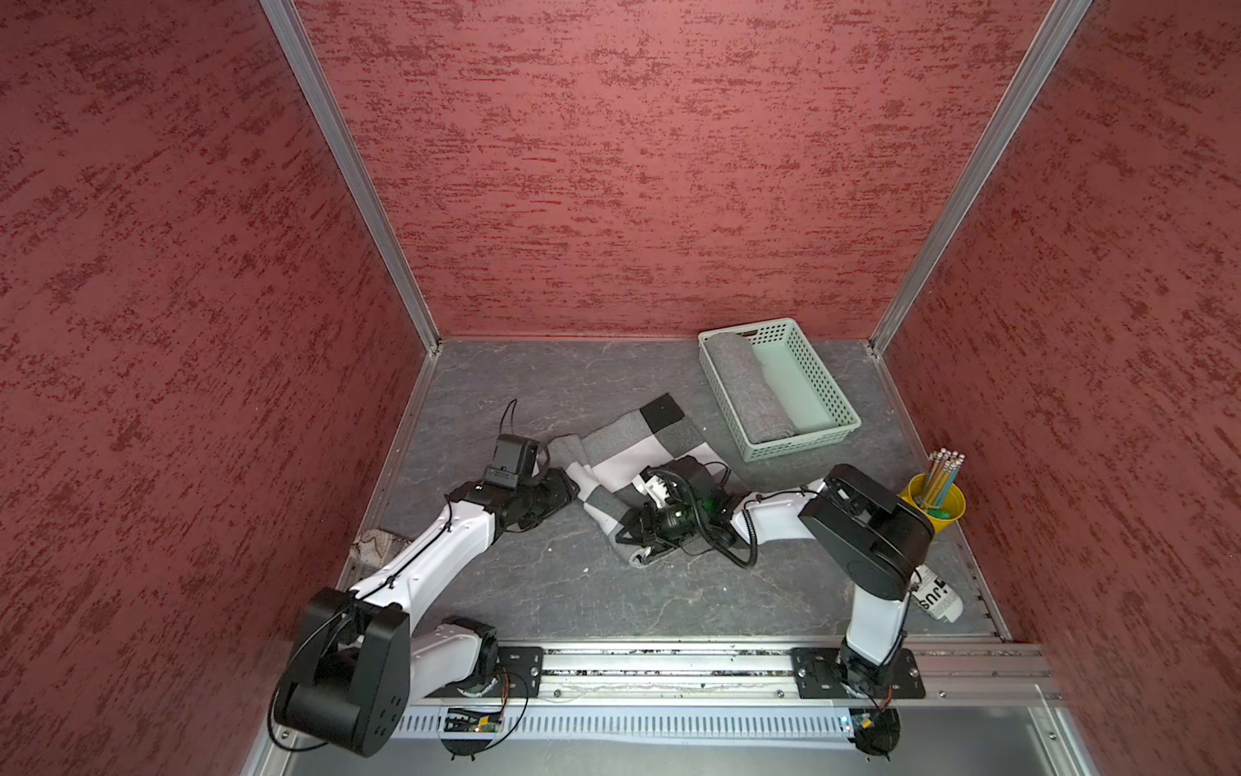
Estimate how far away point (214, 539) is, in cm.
62.4
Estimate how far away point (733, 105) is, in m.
0.81
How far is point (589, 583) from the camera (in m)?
0.85
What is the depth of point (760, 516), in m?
0.64
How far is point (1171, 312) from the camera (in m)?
0.59
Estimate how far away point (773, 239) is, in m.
1.03
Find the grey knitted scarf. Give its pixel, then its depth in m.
(736, 357), 1.088 m
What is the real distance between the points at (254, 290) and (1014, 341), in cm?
124.8
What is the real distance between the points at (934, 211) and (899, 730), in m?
0.96
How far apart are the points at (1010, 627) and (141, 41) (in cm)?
151.8
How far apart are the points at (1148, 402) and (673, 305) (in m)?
0.84
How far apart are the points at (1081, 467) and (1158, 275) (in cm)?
28.6
